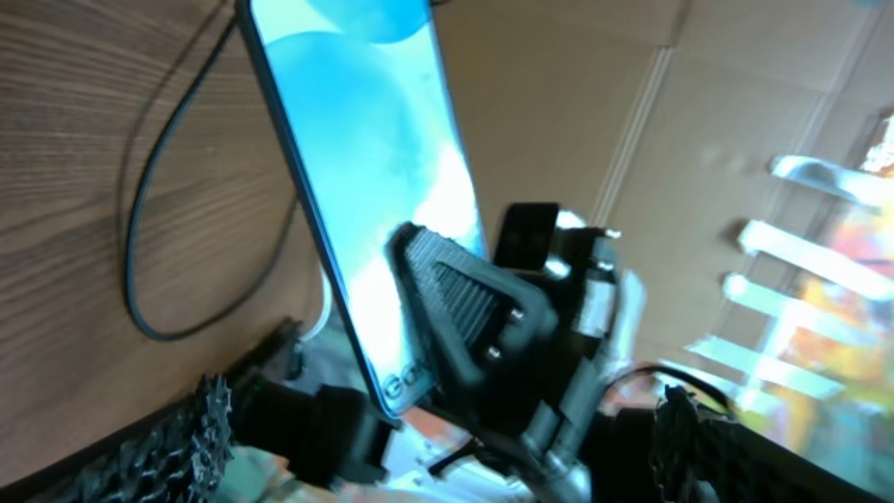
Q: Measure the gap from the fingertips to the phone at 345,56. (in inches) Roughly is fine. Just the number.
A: 5
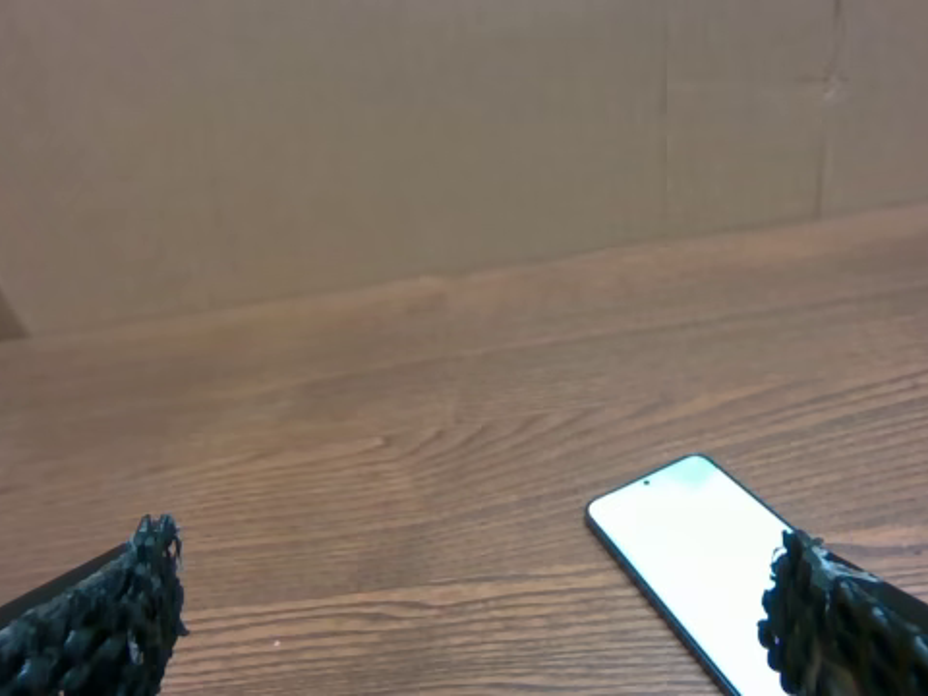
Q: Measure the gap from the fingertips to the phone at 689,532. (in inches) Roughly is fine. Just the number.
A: 9
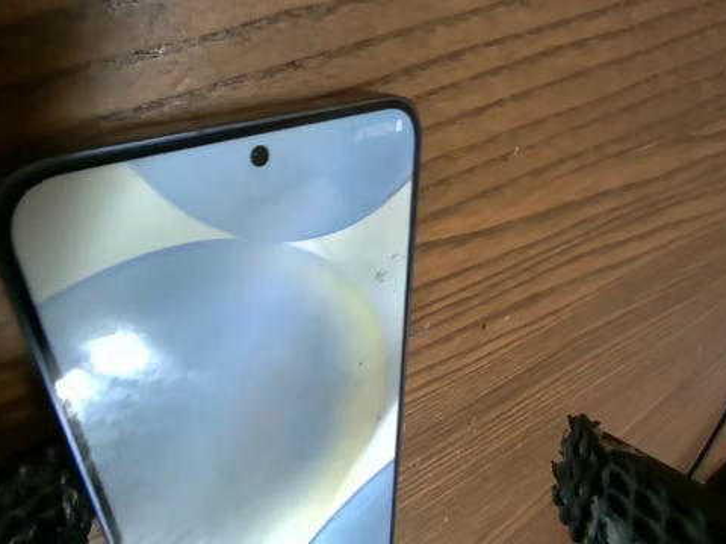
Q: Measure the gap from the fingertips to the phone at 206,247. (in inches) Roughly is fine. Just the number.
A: 2
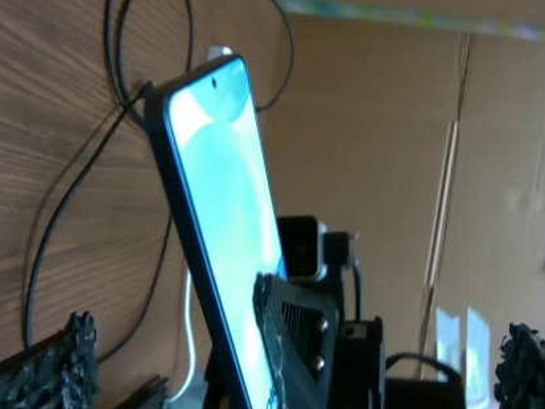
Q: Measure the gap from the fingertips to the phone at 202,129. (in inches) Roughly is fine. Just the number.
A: 3
